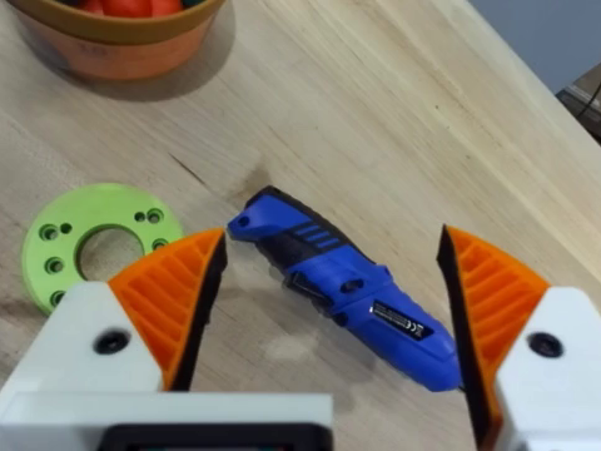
Compute the norm of the vector from the lime-green disc at <92, 238> to the blue screwdriver at <351, 302>. Report lengths in m. Answer in a sentence. -> My estimate is 0.167 m.
Check whether point <303, 358> lies at a greater depth than point <41, 415>. Return a boolean. -> True
I'd like to know the distance between point <556, 211> and point <125, 89>. Report lengths in m. Tell me briefly. -> 0.393 m or so.
Do you think point <403, 406> or the lime-green disc at <92, 238> is closer to the camera? Tell me briefly. -> the lime-green disc at <92, 238>
How much distance separates the camera from point <396, 128> (m)? Tell me briefly. -> Somewhere near 0.384 m.
Is the gap between the camera and the blue screwdriver at <351, 302> smaller than 0.16 m? Return a boolean. -> False
